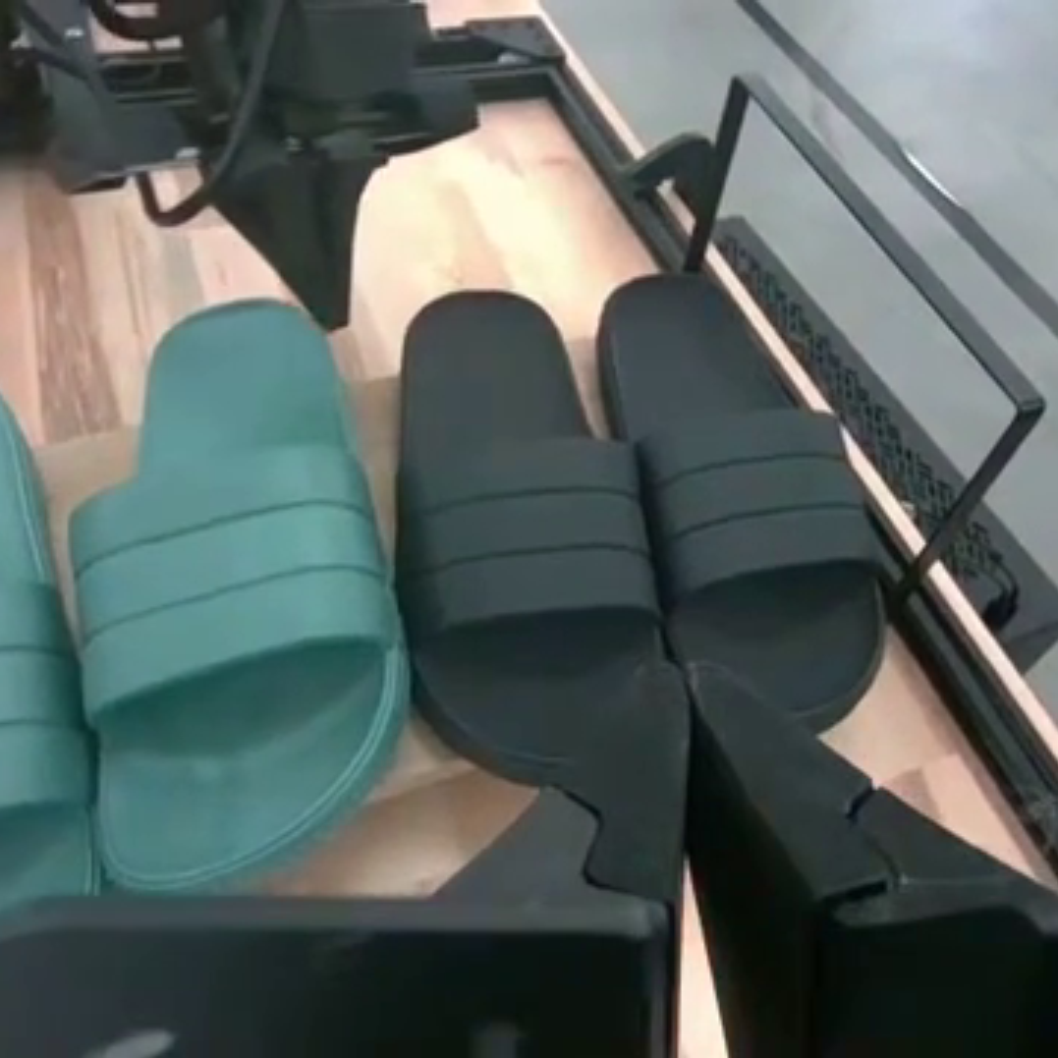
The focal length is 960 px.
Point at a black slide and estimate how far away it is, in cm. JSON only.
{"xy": [767, 543], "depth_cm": 35.9}
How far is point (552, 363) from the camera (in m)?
0.427
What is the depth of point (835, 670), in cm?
36.5
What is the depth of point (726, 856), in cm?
8.2
